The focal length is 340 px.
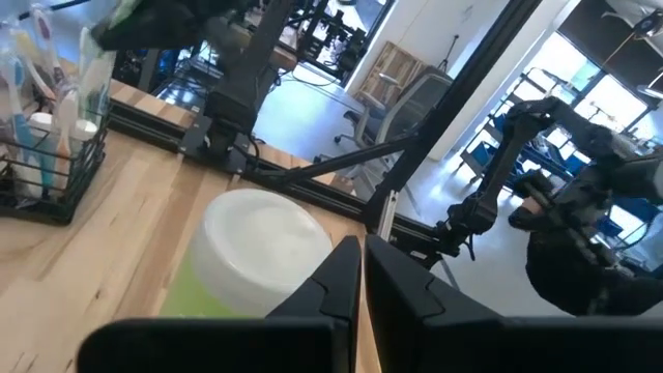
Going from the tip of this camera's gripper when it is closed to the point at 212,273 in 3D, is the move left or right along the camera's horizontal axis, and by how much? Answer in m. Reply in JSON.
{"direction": "left", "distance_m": 0.089}

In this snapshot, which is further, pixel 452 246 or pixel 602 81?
pixel 602 81

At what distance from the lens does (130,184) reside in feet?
1.665

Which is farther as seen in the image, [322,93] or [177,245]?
[322,93]

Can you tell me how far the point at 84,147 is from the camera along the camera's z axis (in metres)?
0.386

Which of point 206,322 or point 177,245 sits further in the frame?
point 177,245

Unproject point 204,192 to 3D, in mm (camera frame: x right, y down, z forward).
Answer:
(-224, 4, 581)

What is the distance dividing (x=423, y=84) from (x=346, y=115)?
0.735 m

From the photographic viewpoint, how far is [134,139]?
1.964 feet

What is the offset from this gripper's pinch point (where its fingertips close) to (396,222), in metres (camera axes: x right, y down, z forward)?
(0.142, 0.060, 0.706)

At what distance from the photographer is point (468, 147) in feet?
15.209

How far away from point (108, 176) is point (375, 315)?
541 millimetres

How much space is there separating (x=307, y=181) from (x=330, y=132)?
2888 mm

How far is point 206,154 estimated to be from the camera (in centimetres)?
62.9

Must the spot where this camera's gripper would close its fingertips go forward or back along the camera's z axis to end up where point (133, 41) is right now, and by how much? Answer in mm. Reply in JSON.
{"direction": "forward", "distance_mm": 207}

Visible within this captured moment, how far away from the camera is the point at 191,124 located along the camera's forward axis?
0.675 metres

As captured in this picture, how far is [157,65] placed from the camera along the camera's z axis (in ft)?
6.569

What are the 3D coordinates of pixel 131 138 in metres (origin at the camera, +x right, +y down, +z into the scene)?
(-0.363, -0.092, 0.596)

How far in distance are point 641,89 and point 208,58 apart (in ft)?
17.466

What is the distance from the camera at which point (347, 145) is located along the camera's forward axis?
11.536 ft

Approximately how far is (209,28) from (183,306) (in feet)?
0.831

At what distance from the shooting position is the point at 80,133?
0.367m

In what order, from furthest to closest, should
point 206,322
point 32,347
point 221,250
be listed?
point 32,347 → point 221,250 → point 206,322

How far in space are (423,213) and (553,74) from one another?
3.029m

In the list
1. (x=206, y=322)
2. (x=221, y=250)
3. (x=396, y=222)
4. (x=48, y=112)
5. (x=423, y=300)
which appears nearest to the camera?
(x=206, y=322)

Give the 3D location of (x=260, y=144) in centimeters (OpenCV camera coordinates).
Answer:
(-17.8, -11.0, 82.0)

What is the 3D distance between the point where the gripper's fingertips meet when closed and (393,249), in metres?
0.018
